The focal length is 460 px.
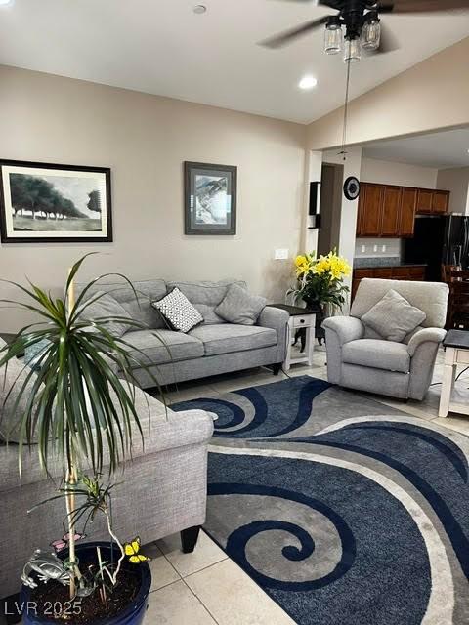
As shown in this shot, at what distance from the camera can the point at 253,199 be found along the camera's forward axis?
5266mm

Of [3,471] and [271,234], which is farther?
[271,234]

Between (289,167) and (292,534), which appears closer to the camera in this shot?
(292,534)

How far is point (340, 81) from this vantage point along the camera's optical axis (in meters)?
4.52

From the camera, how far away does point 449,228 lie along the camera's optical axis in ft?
25.1

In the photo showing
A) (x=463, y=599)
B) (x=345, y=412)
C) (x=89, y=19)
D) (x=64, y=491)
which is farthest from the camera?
(x=345, y=412)

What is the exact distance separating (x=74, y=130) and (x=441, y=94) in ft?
10.7

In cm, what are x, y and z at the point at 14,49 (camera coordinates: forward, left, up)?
(345, 165, 198)

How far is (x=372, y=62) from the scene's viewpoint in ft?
13.8

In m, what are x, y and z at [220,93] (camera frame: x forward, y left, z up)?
(4.54, 0.14, 2.17)

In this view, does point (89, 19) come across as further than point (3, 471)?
Yes

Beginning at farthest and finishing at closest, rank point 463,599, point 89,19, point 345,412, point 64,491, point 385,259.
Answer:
point 385,259 > point 345,412 > point 89,19 > point 463,599 > point 64,491

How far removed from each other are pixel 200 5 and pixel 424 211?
6001 mm

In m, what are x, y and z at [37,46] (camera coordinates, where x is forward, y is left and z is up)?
(3.44, 1.47, 1.99)

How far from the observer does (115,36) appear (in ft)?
11.2

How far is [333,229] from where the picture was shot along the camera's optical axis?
6.56 metres

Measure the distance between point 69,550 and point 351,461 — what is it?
2046mm

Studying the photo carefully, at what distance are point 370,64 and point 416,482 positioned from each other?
3.64 meters

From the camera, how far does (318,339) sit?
19.5 ft

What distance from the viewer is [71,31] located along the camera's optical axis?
3.31 metres

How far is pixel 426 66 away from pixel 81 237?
351cm

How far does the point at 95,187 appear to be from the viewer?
418 cm

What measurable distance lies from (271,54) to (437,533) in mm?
3748
